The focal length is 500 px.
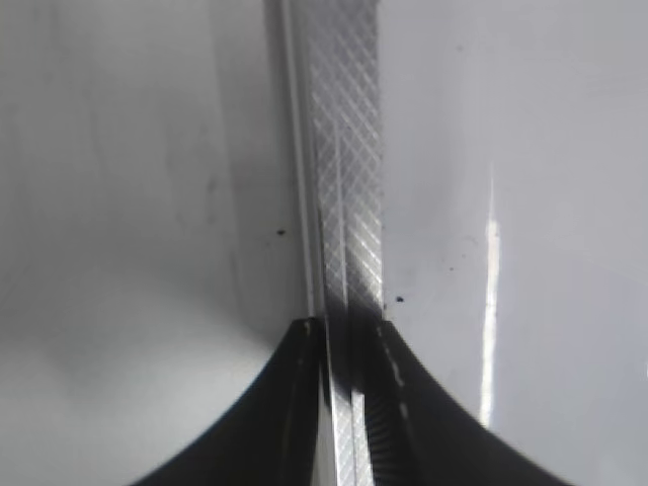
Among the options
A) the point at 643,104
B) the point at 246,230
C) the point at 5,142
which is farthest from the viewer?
the point at 643,104

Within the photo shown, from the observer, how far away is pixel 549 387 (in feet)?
0.516

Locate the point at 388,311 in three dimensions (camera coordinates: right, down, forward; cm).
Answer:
(1.7, 2.2, 13.0)

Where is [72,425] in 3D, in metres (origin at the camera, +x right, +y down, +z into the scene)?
(-0.058, 0.046, 0.115)

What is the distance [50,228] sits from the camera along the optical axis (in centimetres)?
10.1

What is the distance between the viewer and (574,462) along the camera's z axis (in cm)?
17.3

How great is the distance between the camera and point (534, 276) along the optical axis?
5.57 inches

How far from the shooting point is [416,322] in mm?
134

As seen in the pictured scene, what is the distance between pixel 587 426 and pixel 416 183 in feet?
0.372

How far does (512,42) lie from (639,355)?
116mm

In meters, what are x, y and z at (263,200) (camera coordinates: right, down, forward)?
(-0.014, -0.006, 0.113)

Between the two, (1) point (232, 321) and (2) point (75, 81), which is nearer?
(2) point (75, 81)

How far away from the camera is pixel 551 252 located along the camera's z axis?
14.1 cm

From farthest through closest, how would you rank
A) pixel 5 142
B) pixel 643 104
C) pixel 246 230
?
pixel 643 104, pixel 246 230, pixel 5 142

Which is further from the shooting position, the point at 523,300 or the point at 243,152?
the point at 523,300

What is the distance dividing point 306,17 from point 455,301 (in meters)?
0.081

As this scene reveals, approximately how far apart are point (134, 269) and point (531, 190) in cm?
10.0

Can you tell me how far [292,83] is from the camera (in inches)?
4.24

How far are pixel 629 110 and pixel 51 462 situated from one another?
169 millimetres

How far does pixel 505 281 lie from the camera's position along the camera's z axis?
13.9 cm

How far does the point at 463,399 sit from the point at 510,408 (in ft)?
0.061

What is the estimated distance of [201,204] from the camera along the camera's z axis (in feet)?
0.359

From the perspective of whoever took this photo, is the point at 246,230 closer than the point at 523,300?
Yes
